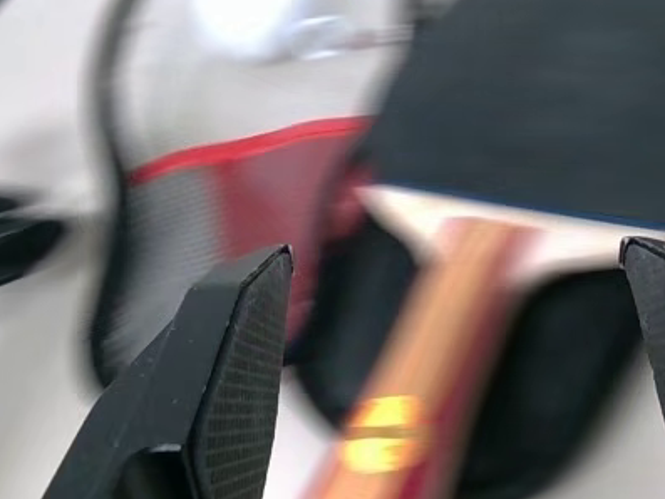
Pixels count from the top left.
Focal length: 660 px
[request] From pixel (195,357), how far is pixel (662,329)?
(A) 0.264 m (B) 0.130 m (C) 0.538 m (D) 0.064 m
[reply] D
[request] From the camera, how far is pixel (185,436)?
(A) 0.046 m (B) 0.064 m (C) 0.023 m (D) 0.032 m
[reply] B
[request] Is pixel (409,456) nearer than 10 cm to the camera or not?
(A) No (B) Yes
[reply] A
